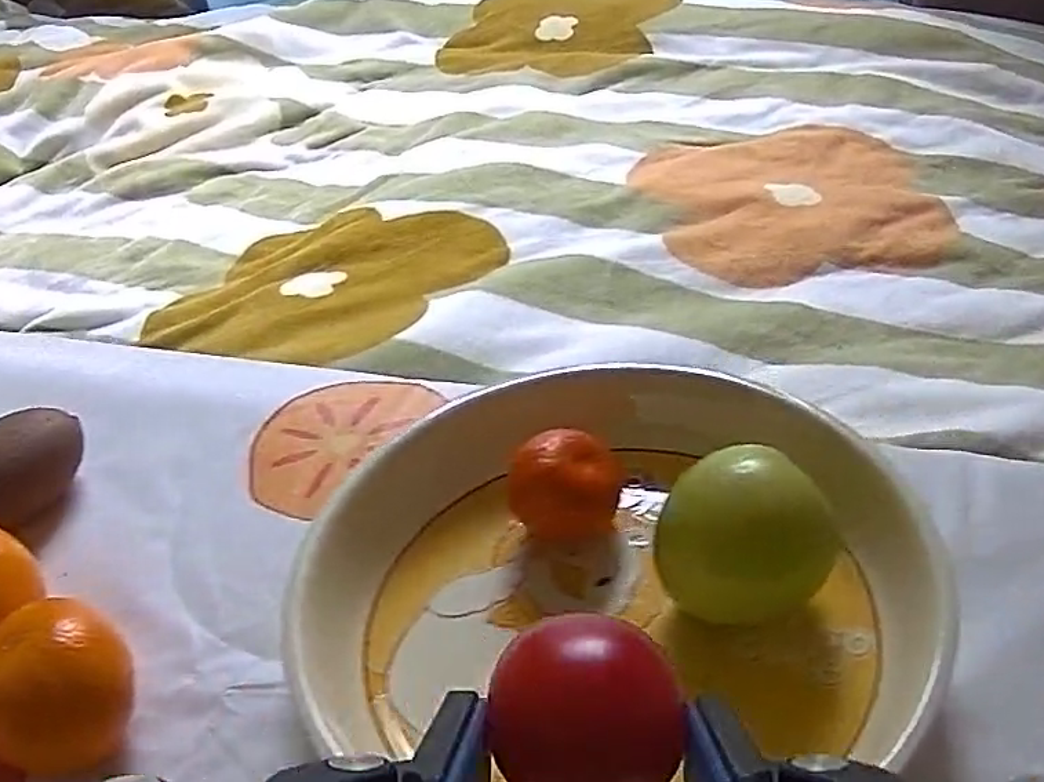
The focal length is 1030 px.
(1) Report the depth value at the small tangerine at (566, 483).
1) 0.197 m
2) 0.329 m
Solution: 2
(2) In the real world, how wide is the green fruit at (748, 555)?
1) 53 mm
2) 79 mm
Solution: 1
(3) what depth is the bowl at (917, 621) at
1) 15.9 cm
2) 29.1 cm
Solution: 2
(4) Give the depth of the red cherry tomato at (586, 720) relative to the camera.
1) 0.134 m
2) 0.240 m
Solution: 1
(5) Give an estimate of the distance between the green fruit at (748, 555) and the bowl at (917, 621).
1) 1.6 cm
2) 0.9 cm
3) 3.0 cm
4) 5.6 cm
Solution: 4
